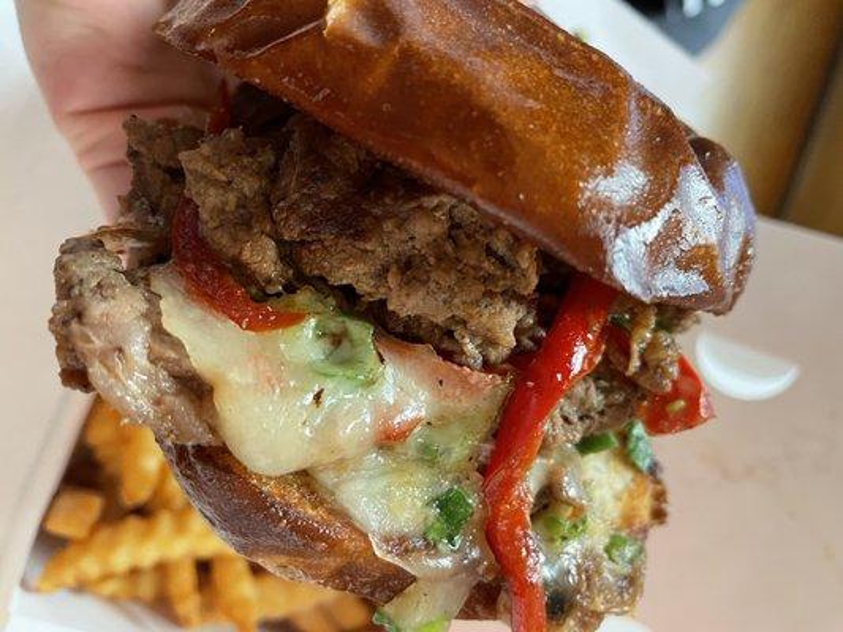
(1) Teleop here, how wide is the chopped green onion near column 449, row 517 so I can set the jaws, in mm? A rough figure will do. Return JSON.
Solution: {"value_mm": 7}
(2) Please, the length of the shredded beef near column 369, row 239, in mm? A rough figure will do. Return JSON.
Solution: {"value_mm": 99}
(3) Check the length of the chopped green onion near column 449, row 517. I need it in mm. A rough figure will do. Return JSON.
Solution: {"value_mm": 10}
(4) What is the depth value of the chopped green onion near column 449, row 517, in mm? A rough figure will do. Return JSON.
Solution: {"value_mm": 287}
